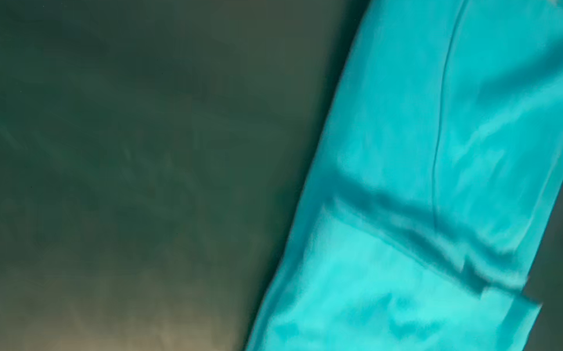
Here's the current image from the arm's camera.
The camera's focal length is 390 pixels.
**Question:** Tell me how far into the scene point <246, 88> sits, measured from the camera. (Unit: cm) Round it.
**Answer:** 19 cm

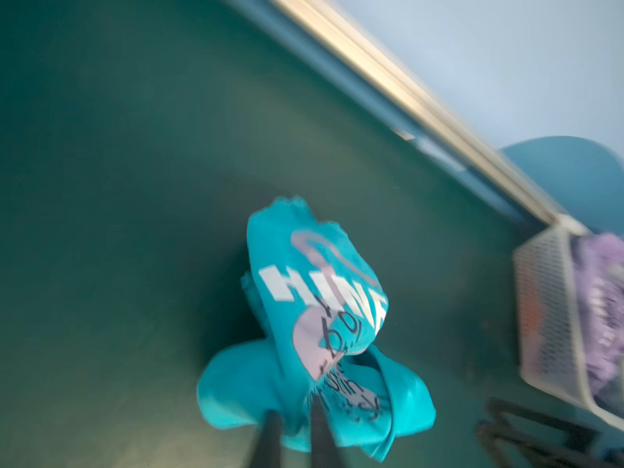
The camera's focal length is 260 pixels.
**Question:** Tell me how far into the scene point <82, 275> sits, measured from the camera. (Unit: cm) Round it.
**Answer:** 24 cm

